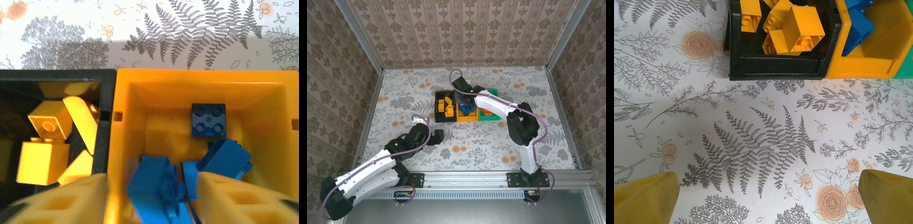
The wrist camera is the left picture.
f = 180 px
Does the end effector need a leftward or rightward shift to align with the blue bricks located at column 224, row 156?
Answer: right
Along the approach axis only, how far from the fingertips to the yellow-orange bin located at column 158, row 126, in mm?
Answer: 100
What's the approach distance from the fingertips to the blue bricks located at column 224, row 156, in mm?
Answer: 45
Give me the side offset to the yellow-orange bin located at column 158, row 126, measured from the fingertips. Give it in mm. Count right as positive.
Answer: +8
